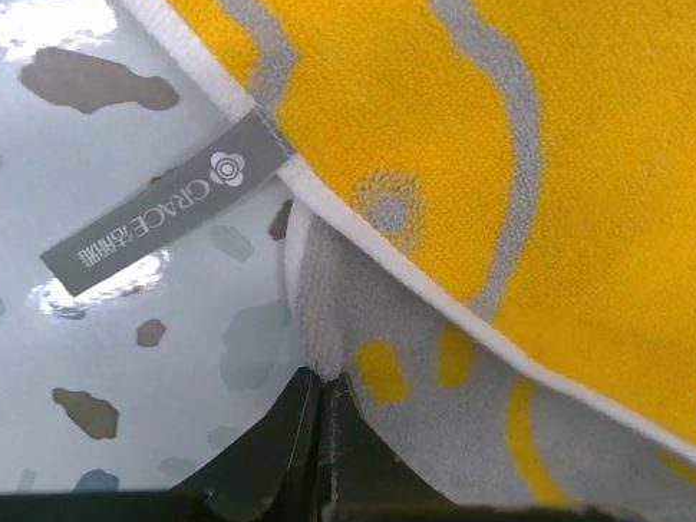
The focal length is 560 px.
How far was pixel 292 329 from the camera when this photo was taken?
0.476 feet

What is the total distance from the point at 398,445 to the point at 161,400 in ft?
0.215

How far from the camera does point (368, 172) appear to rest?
0.133 metres

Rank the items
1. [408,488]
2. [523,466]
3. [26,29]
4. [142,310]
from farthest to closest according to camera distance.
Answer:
[523,466] > [142,310] > [26,29] > [408,488]

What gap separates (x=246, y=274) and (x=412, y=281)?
1.62 inches

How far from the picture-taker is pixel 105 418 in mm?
145

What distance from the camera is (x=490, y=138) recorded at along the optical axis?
13.2 centimetres

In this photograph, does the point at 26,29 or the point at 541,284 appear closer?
the point at 26,29

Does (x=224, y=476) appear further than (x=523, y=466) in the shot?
No

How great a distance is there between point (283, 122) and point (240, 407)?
0.249 ft

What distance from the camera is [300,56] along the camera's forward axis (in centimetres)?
12.3

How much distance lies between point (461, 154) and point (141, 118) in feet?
0.239

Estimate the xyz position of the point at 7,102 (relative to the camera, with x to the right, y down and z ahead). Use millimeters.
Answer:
(-72, -33, 119)

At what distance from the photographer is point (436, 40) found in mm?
125

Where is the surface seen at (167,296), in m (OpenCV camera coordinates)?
(-0.044, 0.009, 0.137)

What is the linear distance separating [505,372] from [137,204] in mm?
104

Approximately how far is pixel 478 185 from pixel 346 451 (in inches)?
2.92

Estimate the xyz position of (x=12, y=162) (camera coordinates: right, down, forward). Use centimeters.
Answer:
(-7.3, -2.1, 12.3)

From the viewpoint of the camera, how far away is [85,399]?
143 mm

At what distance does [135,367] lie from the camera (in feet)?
0.466

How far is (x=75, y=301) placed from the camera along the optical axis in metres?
0.134

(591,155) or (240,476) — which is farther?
(591,155)

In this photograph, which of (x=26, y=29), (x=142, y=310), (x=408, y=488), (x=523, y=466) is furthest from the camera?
(x=523, y=466)
